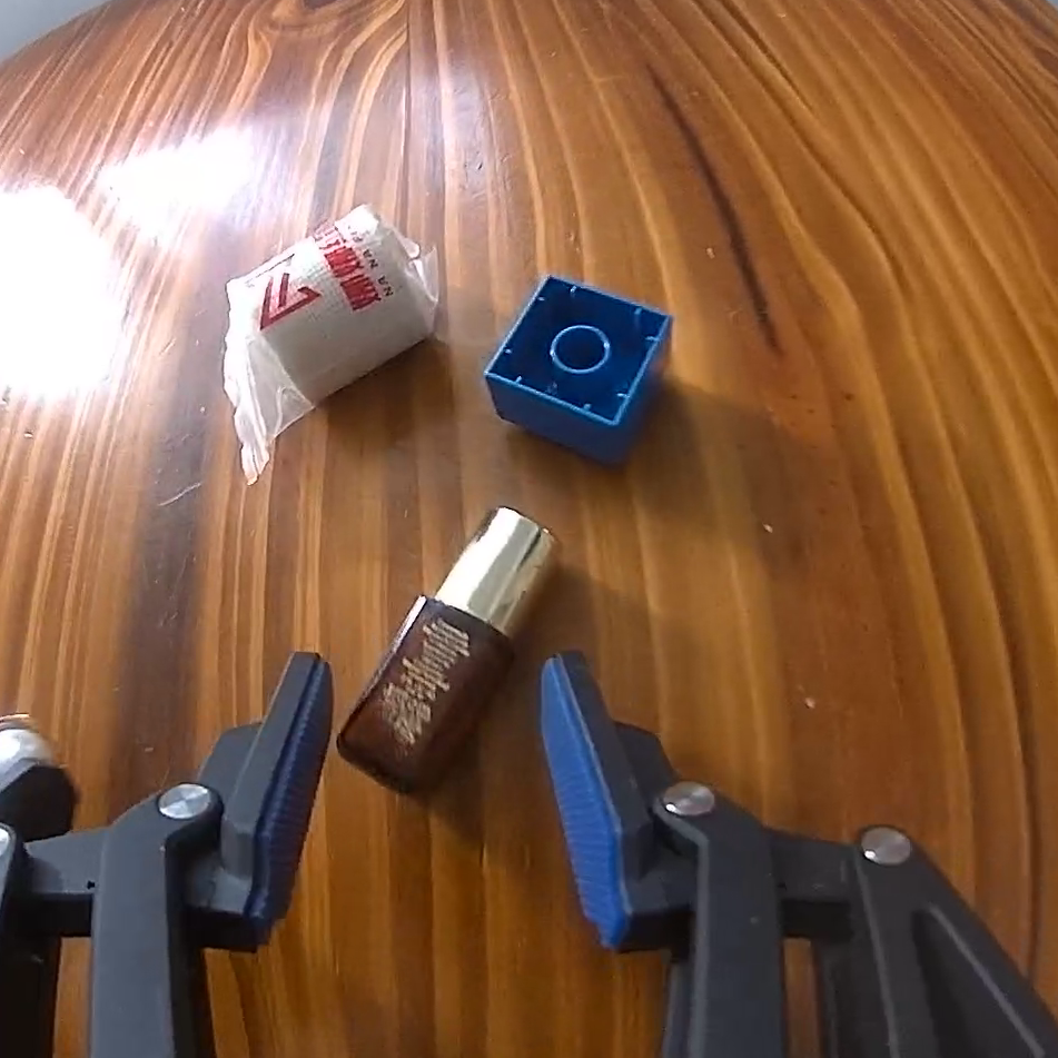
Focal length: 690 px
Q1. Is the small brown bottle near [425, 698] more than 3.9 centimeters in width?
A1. nope

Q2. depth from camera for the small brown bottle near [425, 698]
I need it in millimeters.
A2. Approximately 125 millimeters.

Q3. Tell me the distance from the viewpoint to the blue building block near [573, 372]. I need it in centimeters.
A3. Its depth is about 14.3 centimeters.

